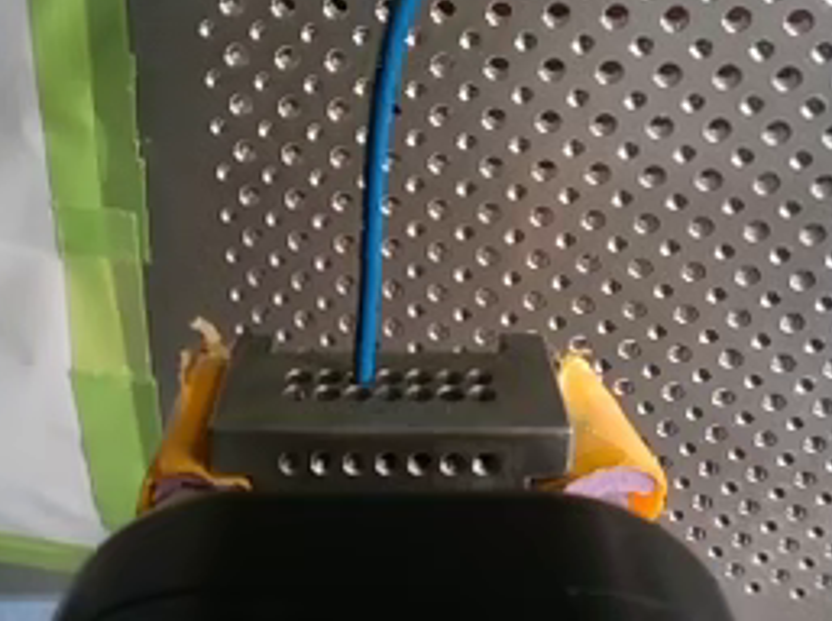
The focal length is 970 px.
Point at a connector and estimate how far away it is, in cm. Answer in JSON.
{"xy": [390, 412], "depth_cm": 11.4}
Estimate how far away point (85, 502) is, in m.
0.525
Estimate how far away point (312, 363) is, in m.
0.125
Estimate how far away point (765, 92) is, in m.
0.344
